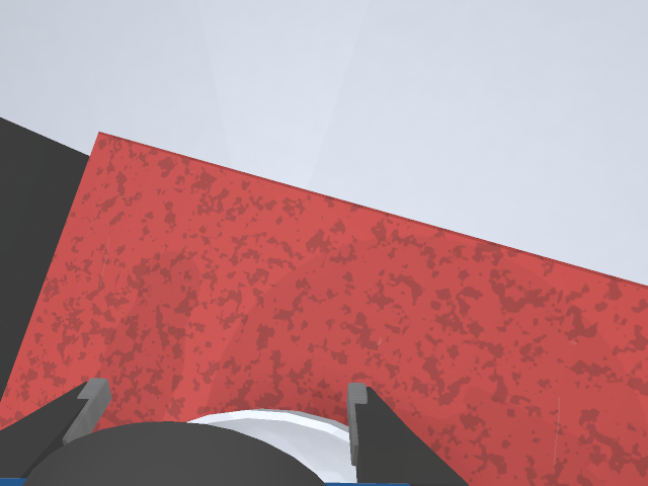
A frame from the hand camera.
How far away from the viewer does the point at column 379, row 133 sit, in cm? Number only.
114.3
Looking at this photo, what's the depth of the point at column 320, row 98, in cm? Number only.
119.3
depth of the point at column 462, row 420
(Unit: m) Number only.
0.225
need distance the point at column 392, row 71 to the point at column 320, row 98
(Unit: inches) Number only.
7.8
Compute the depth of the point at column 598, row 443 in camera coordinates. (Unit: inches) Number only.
8.3
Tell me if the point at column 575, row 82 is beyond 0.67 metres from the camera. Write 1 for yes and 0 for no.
1
